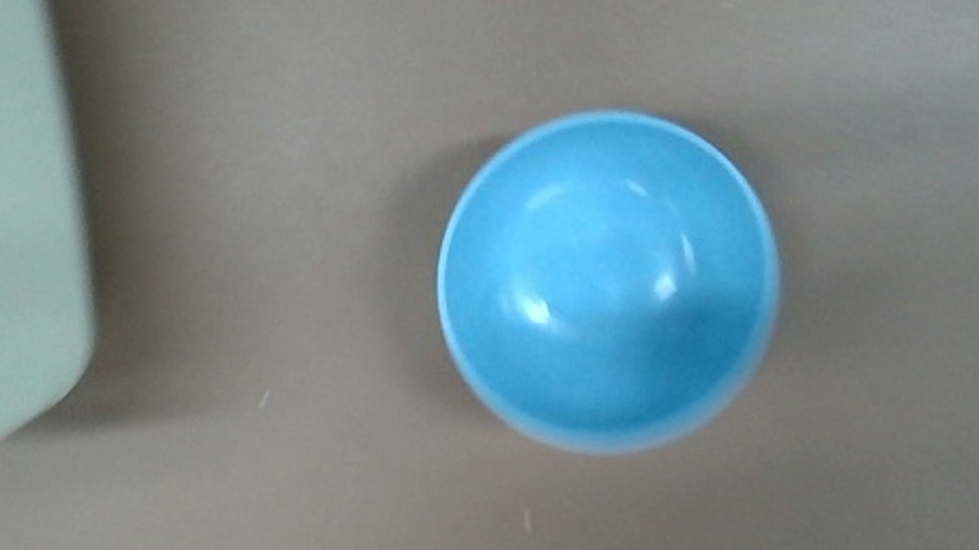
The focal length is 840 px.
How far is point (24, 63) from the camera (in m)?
0.319
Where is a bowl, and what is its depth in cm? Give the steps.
Location: (612, 278)
Opposite edges: (608, 112), (608, 452)
Apparent span = 452 − 112 = 340 px
Real span ≈ 13.9 cm
Distance = focal length × real span ÷ apparent span = 840 × 13.9 ÷ 340 = 34.3 cm
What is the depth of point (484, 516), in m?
0.406
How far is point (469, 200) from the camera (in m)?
0.335
